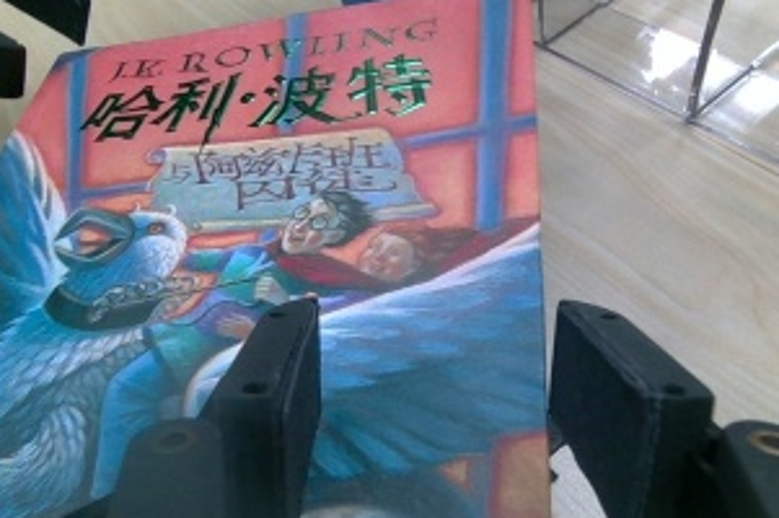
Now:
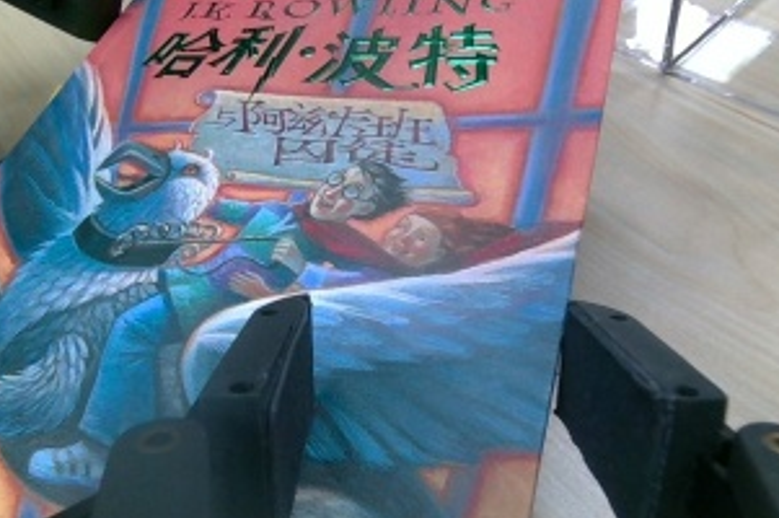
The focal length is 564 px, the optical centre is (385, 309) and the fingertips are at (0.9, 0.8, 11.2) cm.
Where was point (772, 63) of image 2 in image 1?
out of view
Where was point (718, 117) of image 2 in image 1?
[742, 171]
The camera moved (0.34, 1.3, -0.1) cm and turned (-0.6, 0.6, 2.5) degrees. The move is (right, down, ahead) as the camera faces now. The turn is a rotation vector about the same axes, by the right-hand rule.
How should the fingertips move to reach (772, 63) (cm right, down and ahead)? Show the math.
In image 1: out of view, so can't triangulate
Depth by eye ≈ 22.1 cm
Right of the camera ≈ 15.3 cm
Down from the camera ≈ -9.8 cm
Offset = (right, down, depth) − fingertips = (15.3, -9.8, 22.1) − (0.9, 0.8, 11.2) = (14.4, -10.6, 10.9) cm
If I closed now, would that point be between the fingertips? no
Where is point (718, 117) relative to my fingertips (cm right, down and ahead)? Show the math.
In image 1: (742, 171)
Lens distortion: small
With the camera's turn undone = (742, 171) rotated by (0.6, -0.6, -2.5) degrees = (728, 150)
Disparity in y = 150 − 117 = 33 px
Pixels from centre = 150 − 309 = -159 px
Depth = (focal length × move down − pixels from centre × move ahead) / disparity = (564 × 1.3 − (-159) × (-0.1)) / 33 = (733.2 − 15.9) / 33 = 717.3 / 33 = 21.7 cm
Right of the camera = (x − centre x) × depth / focal length = (718 − 385) × 21.7 / 564 = 12.8 cm
Down from the camera = (y − centre y) × depth / focal length = (117 − 309) × 21.7 / 564 = -7.4 cm
Offset = (right, down, depth) − fingertips = (12.8, -7.4, 21.7) − (0.9, 0.8, 11.2) = (11.9, -8.2, 10.5) cm
If I closed now, would that point be between the fingertips? no
